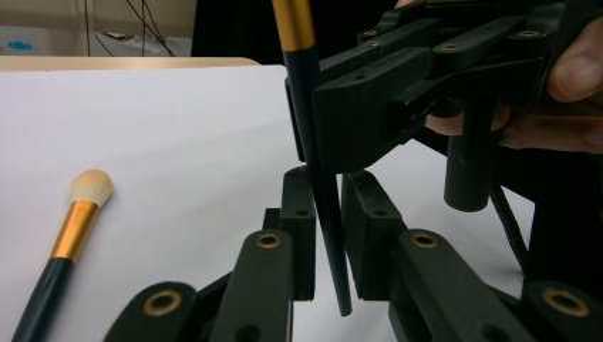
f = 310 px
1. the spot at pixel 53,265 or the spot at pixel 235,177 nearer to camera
spot at pixel 53,265
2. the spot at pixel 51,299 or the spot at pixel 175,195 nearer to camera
spot at pixel 51,299
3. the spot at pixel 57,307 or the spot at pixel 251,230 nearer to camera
spot at pixel 57,307
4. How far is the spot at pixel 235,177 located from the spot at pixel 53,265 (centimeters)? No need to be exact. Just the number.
15
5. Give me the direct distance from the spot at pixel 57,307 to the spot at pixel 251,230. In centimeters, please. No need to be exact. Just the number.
12
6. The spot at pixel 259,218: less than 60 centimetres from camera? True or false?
True
